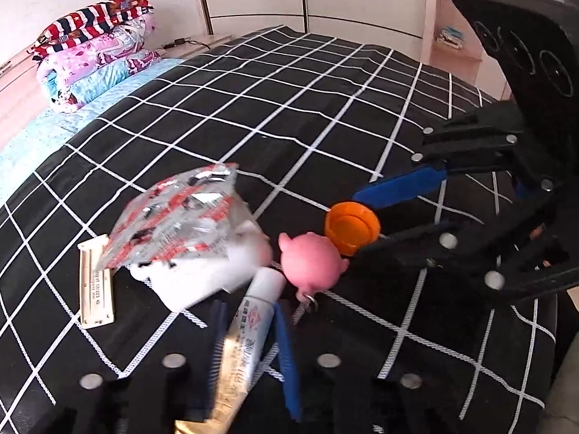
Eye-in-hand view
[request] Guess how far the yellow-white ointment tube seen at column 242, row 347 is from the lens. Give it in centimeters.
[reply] 11.1 cm
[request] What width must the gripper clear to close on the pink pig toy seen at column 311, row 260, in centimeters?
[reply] 3.6 cm
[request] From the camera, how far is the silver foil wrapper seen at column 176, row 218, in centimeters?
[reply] 13.1 cm
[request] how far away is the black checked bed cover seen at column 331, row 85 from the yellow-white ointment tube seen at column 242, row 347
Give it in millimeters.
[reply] 274 mm
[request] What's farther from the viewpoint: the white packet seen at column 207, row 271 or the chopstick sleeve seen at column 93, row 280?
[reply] the chopstick sleeve
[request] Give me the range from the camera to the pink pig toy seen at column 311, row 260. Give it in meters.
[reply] 0.118 m
